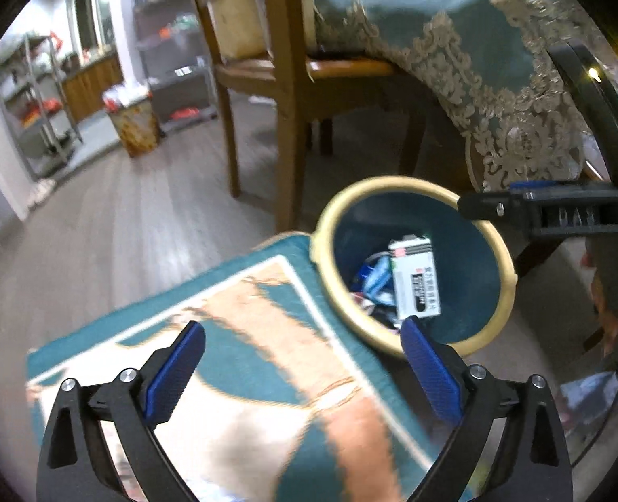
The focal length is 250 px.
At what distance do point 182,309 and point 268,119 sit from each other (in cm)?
112.5

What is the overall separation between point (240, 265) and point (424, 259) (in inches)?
11.43

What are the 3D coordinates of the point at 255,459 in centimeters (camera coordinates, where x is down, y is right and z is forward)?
(18.9, -4.7, 16.3)

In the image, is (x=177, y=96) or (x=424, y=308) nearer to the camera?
(x=424, y=308)

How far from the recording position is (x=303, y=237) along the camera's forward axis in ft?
1.103

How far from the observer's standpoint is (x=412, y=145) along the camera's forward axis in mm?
542

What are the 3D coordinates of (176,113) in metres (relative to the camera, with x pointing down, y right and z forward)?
(-0.755, -0.723, 1.066)

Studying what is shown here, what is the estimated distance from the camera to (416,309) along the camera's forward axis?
38.0 centimetres

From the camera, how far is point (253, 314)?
0.826 ft

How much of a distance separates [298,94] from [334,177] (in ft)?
1.686

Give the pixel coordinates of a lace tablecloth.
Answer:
[486, 87]

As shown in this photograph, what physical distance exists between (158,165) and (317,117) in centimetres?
89.8

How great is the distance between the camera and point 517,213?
9.5 centimetres

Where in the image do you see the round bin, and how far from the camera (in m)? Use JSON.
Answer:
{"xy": [384, 184], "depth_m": 0.339}

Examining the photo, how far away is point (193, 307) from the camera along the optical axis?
0.255 m

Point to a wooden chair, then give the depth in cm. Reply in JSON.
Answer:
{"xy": [287, 107], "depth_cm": 30.3}

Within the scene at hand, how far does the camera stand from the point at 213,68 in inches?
17.33

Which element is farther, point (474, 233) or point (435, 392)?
point (474, 233)

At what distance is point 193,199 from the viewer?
737mm

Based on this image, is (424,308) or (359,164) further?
(359,164)
